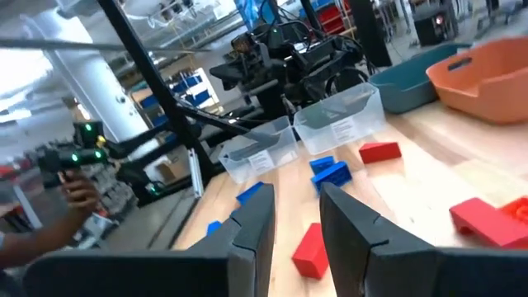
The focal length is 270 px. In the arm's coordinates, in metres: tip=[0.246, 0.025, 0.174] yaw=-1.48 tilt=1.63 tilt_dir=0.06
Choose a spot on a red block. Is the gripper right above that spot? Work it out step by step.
Red block: at (311, 249)
Going straight down, the gripper lands: below the image
Offset right in the image ≈ -0.034 m
Offset up in the image ≈ 0.164 m
Image right, in the arm's axes = (cos(yaw), sin(yaw)) = (cos(-1.48), sin(-1.48)) = (0.091, -0.996)
Image up, in the arm's axes = (-sin(yaw), cos(yaw)) = (0.996, 0.091)
Move = offset right · image right + offset up · image up = -0.034 · (0.091, -0.996) + 0.164 · (0.996, 0.091) = (0.160, 0.049) m
Target = tip + move = (0.246, 0.025) + (0.160, 0.049) = (0.406, 0.074) m
Distance to move = √(0.160² + 0.049²) = 0.167 m
Lined up (within 0.02 m)? 0.167 ≥ 0.02, so no
